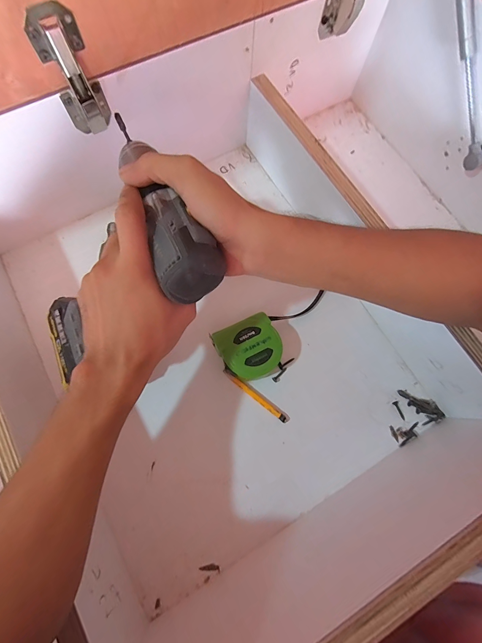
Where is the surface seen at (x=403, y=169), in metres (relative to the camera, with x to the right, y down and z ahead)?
(0.259, -0.243, 0.486)

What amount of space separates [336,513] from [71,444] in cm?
29.8

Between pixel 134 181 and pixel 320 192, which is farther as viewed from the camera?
pixel 320 192

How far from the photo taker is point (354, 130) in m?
0.504

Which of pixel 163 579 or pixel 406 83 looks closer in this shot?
pixel 163 579

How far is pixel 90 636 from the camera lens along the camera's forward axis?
227mm

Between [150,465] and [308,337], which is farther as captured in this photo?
[308,337]

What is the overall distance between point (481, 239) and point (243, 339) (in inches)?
9.36

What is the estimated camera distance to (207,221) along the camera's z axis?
0.744ft

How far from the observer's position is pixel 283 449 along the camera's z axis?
0.360m

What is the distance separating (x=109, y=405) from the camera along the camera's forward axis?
229mm

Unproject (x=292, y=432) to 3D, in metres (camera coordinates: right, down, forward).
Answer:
(0.063, 0.136, 0.368)

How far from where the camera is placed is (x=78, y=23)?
258mm

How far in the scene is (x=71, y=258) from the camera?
1.363 feet

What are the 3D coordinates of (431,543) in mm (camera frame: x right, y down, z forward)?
(206, 240, 327)

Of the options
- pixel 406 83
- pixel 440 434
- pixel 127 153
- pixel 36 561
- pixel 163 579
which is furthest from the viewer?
pixel 406 83

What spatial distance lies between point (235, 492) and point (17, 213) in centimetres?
44.7

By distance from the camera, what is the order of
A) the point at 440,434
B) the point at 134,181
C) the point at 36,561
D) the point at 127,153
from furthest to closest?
the point at 440,434
the point at 127,153
the point at 134,181
the point at 36,561

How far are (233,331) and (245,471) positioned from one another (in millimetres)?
168

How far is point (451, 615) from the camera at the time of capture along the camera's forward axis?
0.750 feet

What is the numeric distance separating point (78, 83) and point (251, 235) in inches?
9.09

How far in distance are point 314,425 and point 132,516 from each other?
23.8cm

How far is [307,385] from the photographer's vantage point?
15.34 inches
